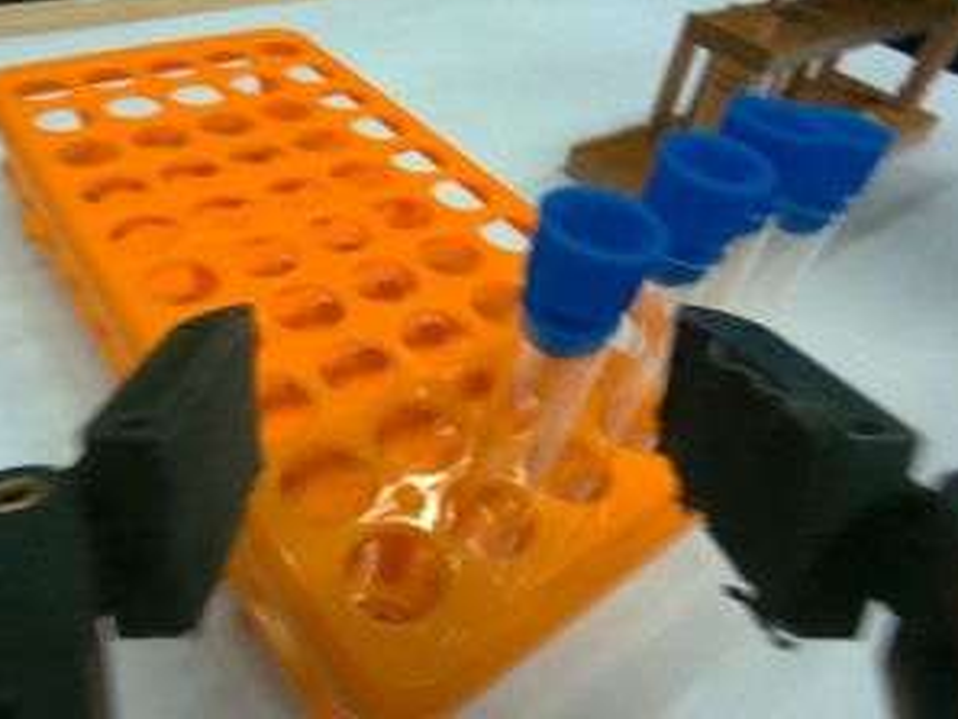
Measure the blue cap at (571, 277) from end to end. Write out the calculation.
Actual size ≈ 2.2 cm
Endpoints: (533, 341), (621, 195)
Size in pixels = √((621 − 533)² + (341 − 195)²) = 170 px
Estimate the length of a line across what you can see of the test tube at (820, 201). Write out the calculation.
Actual size ≈ 3.6 cm
Endpoints: (786, 295), (853, 114)
Size in pixels = √((853 − 786)² + (295 − 114)²) = 193 px
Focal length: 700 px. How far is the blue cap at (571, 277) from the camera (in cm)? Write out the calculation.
Depth = focal length × actual size ÷ size in pixels = 700 × 2.2 ÷ 170 = 9.1 cm
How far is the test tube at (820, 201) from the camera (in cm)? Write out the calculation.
Depth = focal length × actual size ÷ size in pixels = 700 × 3.6 ÷ 193 = 13.1 cm
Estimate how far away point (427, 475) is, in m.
0.141
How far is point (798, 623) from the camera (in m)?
0.072
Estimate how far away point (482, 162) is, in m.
0.327
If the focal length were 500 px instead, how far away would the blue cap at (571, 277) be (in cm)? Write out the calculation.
Depth = focal length × actual size ÷ size in pixels = 500 × 2.2 ÷ 170 = 6.5 cm
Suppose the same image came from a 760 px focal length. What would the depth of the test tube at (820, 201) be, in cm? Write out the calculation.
Depth = focal length × actual size ÷ size in pixels = 760 × 3.6 ÷ 193 = 14.2 cm
